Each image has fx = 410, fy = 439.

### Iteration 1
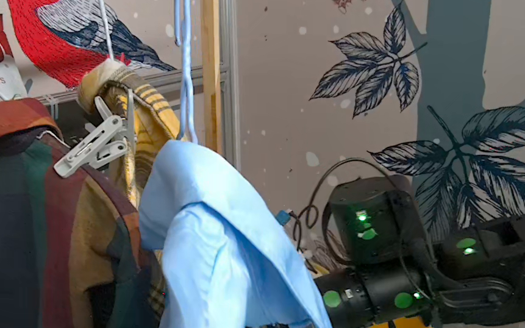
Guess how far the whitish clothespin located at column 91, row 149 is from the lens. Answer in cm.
28.2 cm.

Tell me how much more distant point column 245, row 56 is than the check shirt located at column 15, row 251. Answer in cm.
69.4 cm.

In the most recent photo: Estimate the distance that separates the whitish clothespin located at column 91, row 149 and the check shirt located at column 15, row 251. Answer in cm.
10.4 cm.

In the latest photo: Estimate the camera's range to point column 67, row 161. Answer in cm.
27.0 cm.


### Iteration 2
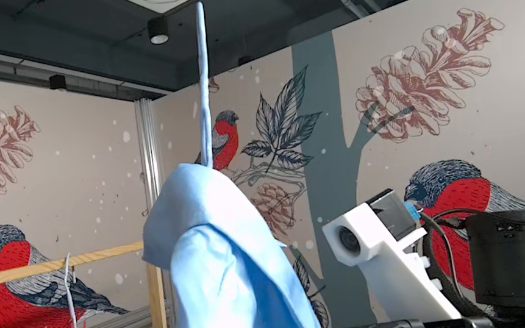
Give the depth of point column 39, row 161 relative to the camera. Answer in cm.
81.0 cm.

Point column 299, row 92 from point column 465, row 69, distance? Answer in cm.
28.5 cm.

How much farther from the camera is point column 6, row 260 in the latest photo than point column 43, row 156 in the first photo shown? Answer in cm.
44.0 cm.

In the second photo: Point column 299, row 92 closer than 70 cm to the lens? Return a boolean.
False

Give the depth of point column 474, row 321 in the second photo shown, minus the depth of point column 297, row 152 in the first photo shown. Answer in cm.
-72.5 cm.

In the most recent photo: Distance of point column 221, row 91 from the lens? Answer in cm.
100.7 cm.

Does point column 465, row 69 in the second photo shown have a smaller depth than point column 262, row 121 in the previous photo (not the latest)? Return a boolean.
True

